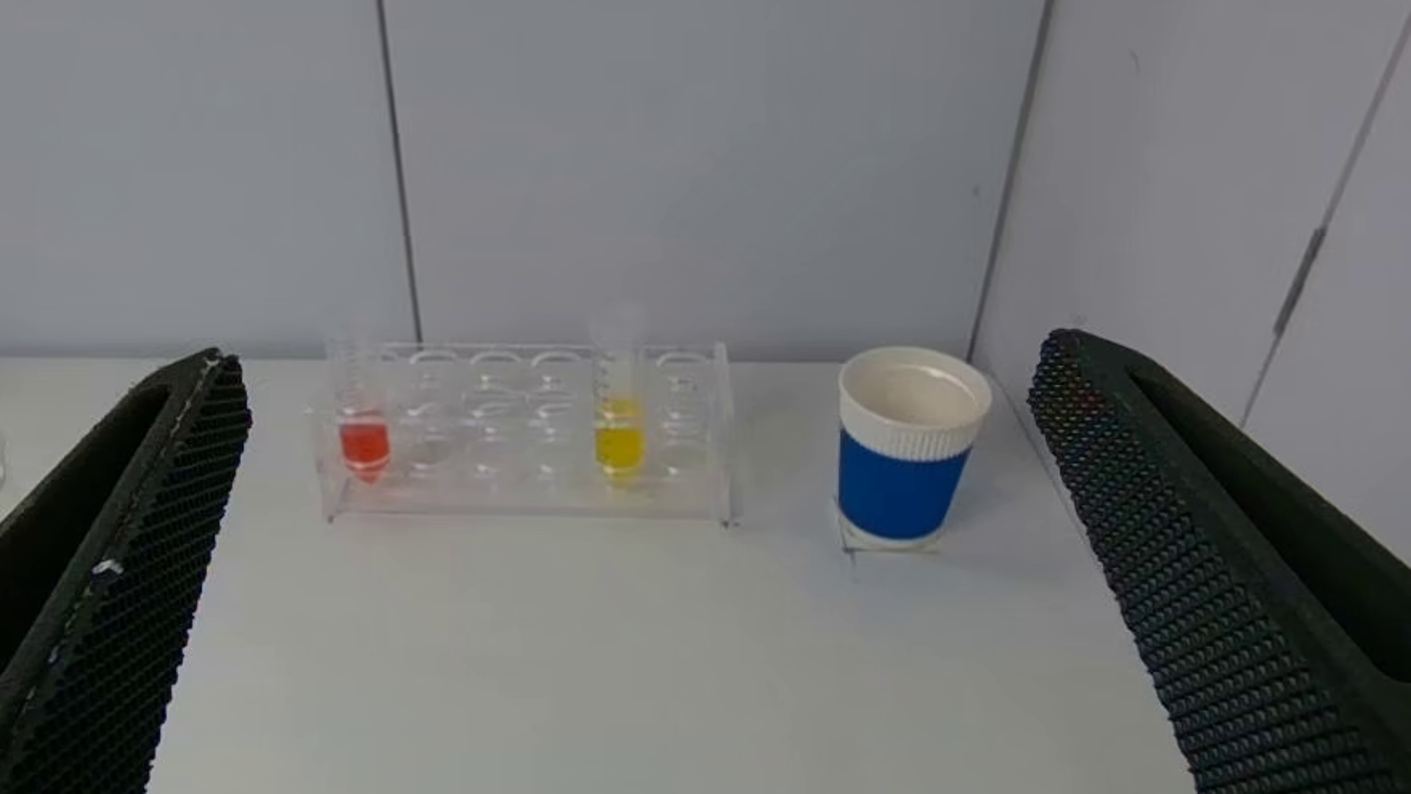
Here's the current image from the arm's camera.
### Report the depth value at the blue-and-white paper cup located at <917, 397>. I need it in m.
0.560 m

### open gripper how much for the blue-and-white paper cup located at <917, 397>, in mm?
63 mm

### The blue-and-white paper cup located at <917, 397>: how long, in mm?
108 mm

